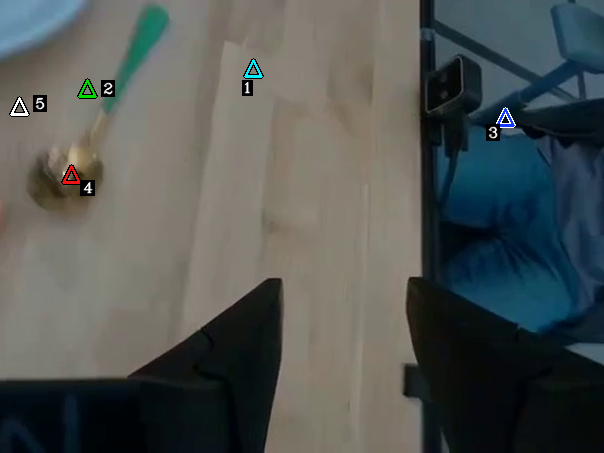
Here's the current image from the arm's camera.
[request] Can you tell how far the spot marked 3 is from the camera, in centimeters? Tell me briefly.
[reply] I'd estimate 93.0 cm.
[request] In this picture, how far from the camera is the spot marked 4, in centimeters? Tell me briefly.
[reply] Its depth is about 23.8 cm.
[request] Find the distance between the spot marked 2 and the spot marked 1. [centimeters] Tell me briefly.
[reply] approx 12.5 cm
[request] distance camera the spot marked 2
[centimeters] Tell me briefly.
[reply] 26.9 cm, roughly.
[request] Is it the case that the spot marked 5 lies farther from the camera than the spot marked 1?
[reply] No.
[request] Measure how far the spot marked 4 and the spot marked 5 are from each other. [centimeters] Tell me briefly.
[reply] Somewhere around 5.7 cm.
